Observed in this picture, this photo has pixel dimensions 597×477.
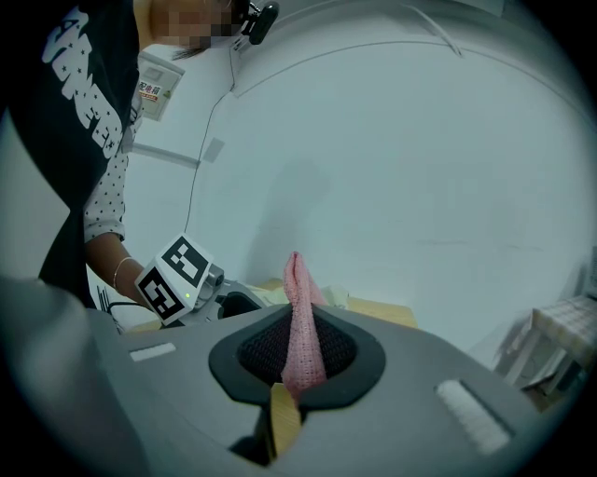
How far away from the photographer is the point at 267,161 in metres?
0.701

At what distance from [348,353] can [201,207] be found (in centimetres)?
133.2

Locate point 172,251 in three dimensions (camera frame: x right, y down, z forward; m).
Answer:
(-0.139, 0.016, 0.121)

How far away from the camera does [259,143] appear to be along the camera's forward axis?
73.2 centimetres

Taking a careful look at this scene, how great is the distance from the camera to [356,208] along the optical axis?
0.494 metres

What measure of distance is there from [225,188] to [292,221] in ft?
1.972

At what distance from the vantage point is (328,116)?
531 millimetres

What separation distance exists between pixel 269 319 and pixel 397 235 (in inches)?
19.64

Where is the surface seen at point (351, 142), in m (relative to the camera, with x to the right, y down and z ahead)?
(0.207, -0.386, 0.493)

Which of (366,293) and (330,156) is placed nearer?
(366,293)

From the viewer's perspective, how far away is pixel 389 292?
43.7 cm

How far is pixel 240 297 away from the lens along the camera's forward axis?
0.672ft

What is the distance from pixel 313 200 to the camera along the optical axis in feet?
1.895

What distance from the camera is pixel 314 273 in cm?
57.5

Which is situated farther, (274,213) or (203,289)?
(274,213)

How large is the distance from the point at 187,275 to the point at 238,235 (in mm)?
725

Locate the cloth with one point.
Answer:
(301,307)

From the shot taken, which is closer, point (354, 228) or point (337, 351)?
point (337, 351)
